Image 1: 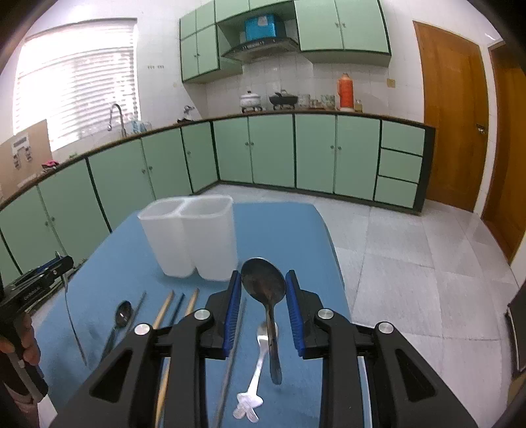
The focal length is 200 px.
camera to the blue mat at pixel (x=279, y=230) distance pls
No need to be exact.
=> 441 millimeters
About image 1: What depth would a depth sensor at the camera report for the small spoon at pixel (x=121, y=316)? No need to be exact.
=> 232 millimeters
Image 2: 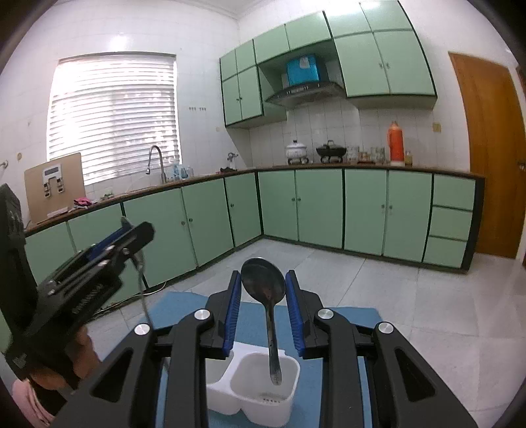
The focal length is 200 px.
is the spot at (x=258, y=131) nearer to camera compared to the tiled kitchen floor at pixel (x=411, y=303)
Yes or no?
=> no
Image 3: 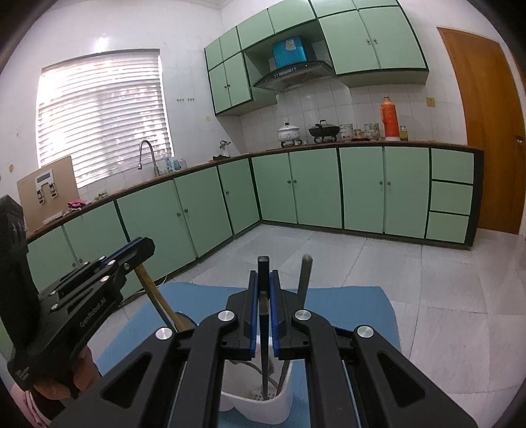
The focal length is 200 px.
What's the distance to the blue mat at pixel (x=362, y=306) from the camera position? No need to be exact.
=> 343 millimeters
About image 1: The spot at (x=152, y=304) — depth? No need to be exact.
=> 274 millimeters
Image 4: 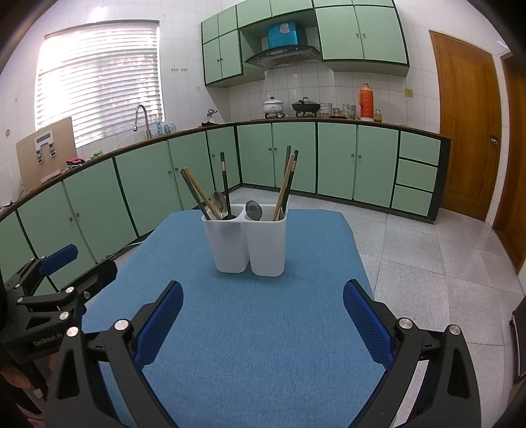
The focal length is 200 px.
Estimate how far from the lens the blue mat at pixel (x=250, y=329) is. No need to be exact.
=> 284 millimeters
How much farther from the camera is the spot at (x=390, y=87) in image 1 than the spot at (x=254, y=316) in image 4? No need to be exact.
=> 1054 millimeters
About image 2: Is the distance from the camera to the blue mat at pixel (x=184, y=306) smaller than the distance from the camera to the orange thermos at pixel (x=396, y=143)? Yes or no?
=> yes
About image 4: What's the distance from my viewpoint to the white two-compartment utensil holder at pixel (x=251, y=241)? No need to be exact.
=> 353 millimeters
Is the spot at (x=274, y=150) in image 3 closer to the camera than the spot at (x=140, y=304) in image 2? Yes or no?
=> no
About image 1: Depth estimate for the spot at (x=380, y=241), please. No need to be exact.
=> 1173 millimeters
